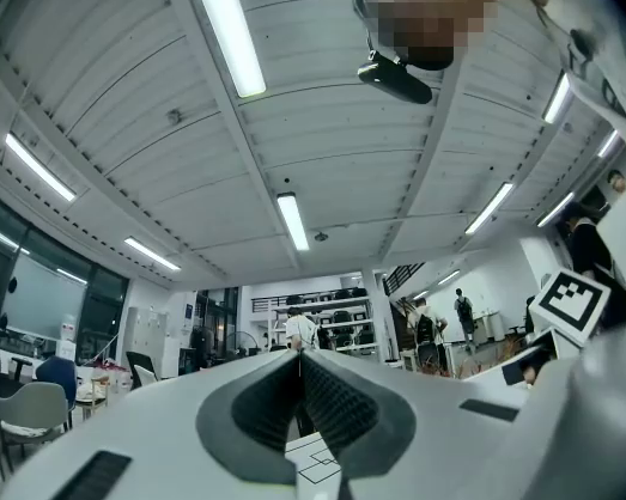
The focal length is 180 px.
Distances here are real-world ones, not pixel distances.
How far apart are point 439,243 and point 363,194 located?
2.70 meters

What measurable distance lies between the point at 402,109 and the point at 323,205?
4.897 ft

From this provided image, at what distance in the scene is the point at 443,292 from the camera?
508.4 cm

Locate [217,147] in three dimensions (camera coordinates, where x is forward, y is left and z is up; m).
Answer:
(1.566, 0.946, 1.059)

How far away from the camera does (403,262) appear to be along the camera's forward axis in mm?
3954

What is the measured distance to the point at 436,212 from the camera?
111.23 inches

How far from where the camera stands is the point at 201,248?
119.19 inches

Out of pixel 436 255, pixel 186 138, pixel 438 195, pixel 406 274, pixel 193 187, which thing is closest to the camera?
pixel 186 138

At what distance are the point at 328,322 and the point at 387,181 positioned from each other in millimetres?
2650

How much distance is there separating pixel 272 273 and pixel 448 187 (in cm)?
375.8

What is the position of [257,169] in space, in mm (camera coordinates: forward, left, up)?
(1622, 517, 786)

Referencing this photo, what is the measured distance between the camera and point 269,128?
151.2 centimetres

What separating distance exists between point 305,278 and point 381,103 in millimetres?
3492

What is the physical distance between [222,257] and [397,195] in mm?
3366

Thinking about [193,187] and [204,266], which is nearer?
[193,187]

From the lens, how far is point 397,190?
2.40 m

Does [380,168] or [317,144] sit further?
[380,168]

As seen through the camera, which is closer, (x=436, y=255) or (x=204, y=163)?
(x=204, y=163)

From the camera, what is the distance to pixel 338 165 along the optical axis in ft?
6.51

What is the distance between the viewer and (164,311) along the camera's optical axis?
11.823ft

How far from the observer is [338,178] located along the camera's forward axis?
7.054 feet

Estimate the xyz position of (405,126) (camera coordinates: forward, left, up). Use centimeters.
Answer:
(159.4, -96.3, 128.0)

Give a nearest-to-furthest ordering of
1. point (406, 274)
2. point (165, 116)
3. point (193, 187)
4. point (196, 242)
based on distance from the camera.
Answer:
point (165, 116) < point (193, 187) < point (196, 242) < point (406, 274)
